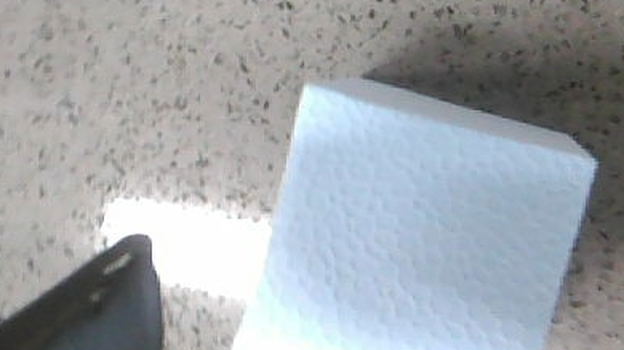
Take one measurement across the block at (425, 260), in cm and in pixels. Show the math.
Actual span ≈ 5.5 cm
Edge pixels: (274, 217), (555, 297)
Apparent span = √((555 − 274)² + (297 − 217)²) = 292 px
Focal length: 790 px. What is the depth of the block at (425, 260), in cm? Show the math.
Distance = focal length × actual span ÷ apparent span = 790 × 5.5 ÷ 292 = 14.9 cm
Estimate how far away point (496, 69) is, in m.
0.213
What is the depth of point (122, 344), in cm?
10.2
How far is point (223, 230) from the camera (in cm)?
21.9
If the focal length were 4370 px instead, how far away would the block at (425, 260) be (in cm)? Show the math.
Distance = focal length × actual span ÷ apparent span = 4370 × 5.5 ÷ 292 = 82.3 cm
